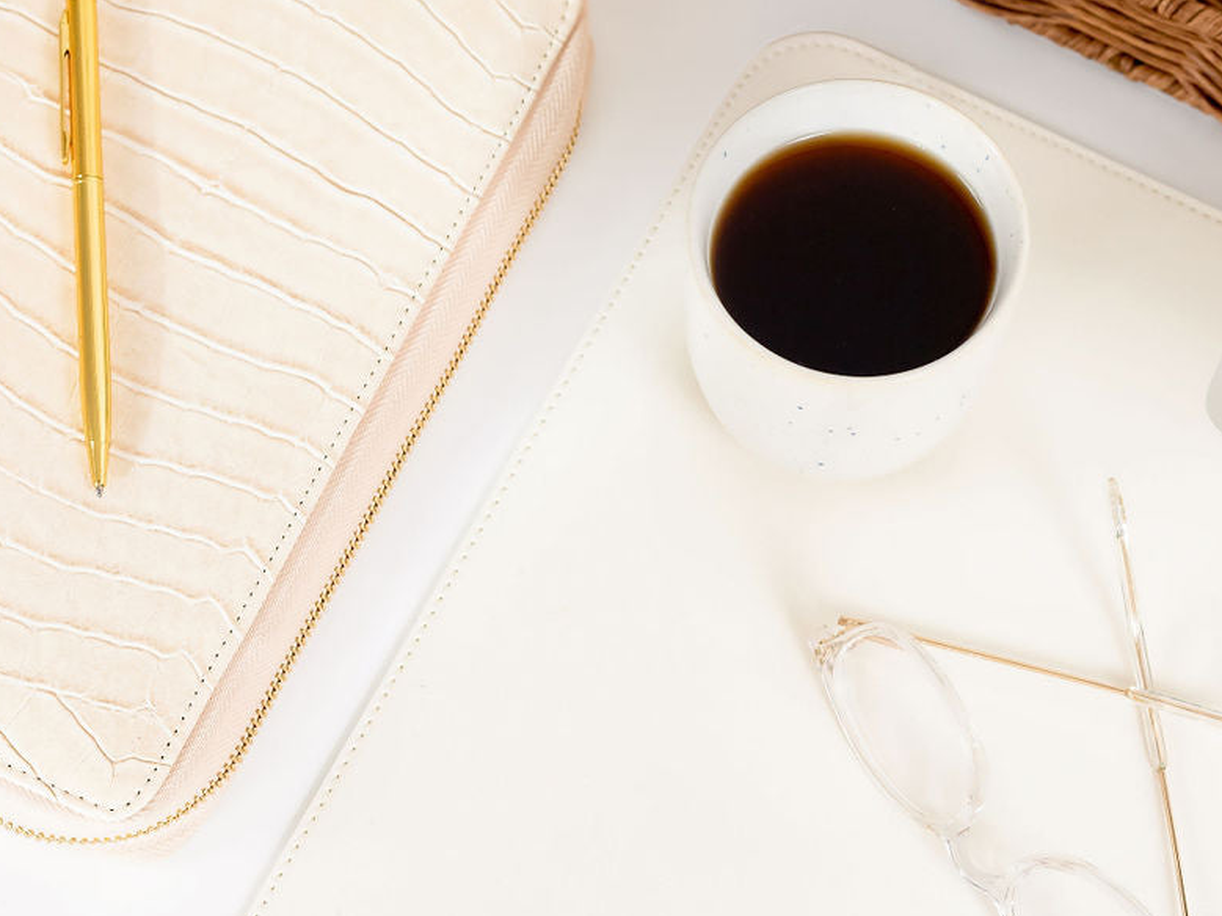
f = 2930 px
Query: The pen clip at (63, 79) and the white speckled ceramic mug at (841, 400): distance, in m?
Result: 0.207 m
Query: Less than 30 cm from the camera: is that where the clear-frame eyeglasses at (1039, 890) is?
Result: Nope
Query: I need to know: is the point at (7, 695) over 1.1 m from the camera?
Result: Nope
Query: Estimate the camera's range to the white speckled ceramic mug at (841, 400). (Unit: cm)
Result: 66.7 cm
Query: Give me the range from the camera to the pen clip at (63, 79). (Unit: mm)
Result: 711 mm
